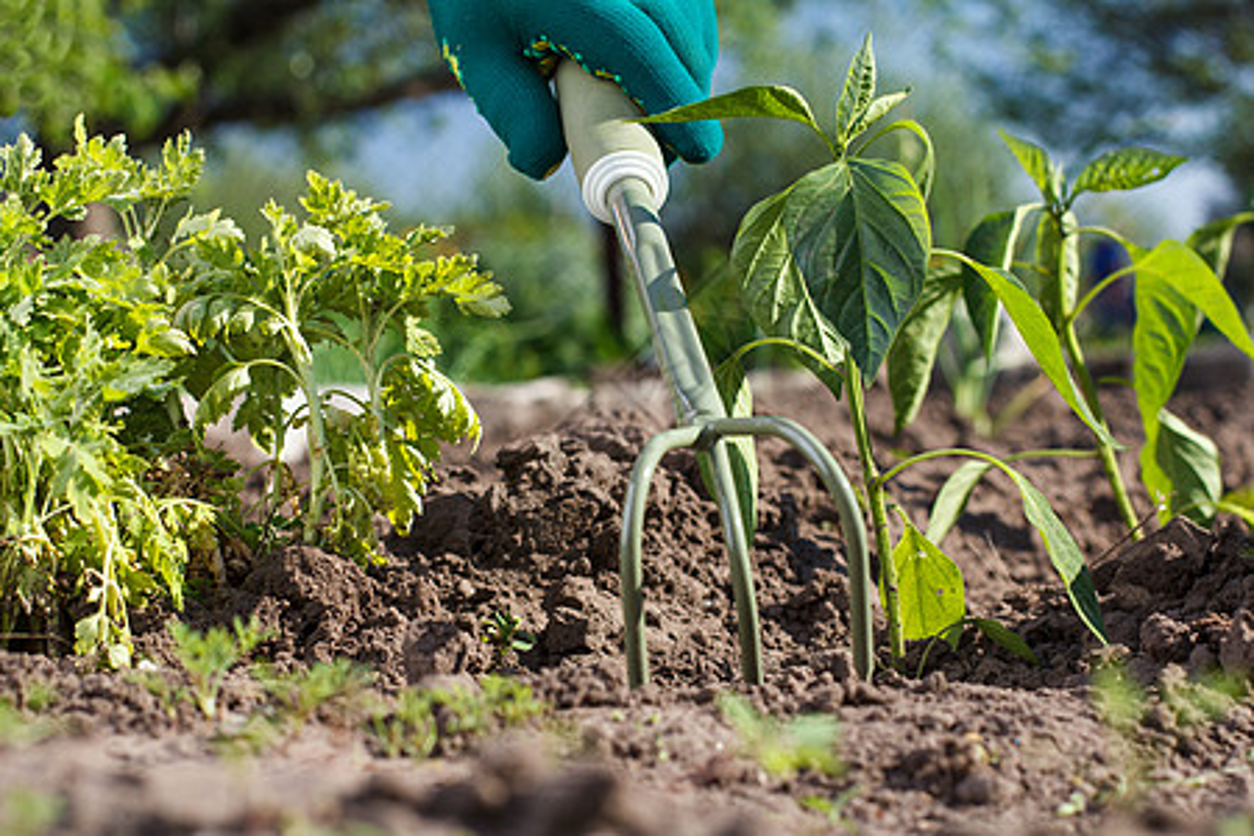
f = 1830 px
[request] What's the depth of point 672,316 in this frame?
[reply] roughly 68.7 cm
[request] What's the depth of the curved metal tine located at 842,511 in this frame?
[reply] roughly 62.9 cm
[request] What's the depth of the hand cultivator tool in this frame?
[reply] roughly 67.6 cm
